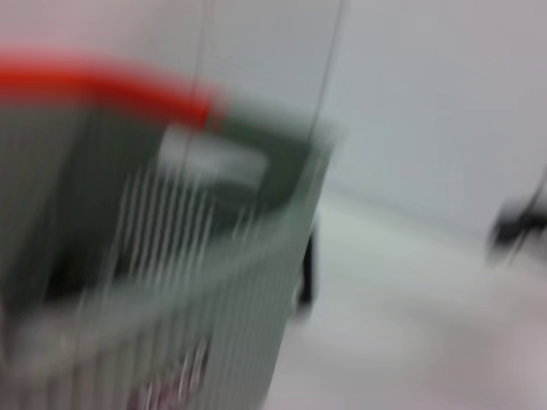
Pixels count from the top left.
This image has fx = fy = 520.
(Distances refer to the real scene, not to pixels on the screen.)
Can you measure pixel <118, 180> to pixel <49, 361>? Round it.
Somewhere around 32 centimetres.
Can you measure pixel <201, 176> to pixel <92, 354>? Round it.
Somewhere around 29 centimetres.
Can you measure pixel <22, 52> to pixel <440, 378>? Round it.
Somewhere around 47 centimetres.
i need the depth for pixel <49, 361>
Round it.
It's about 17 centimetres away.
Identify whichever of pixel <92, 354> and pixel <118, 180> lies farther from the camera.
I'd go with pixel <118, 180>.
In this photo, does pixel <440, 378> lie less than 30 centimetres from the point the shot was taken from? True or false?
False
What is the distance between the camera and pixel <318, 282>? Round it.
Depth: 65 centimetres.
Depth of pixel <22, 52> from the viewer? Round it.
That's 42 centimetres.
